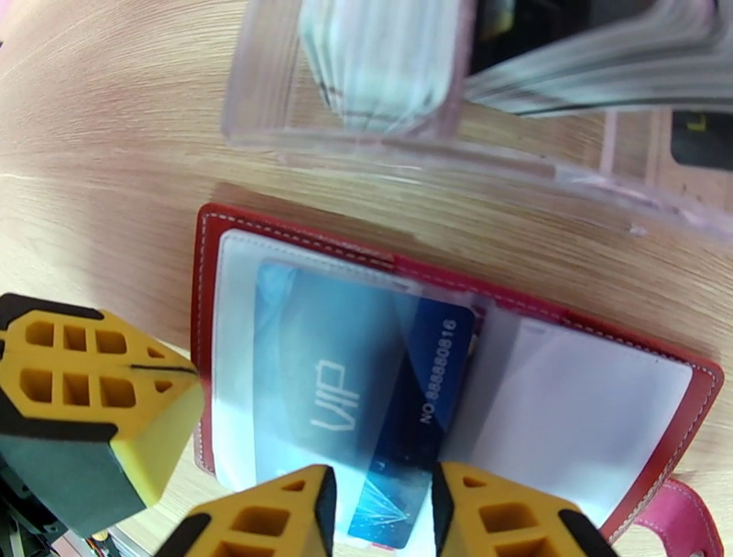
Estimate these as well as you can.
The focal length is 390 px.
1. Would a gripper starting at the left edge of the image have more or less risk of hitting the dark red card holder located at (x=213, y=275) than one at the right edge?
more
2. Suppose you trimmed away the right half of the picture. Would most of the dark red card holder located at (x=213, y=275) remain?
yes
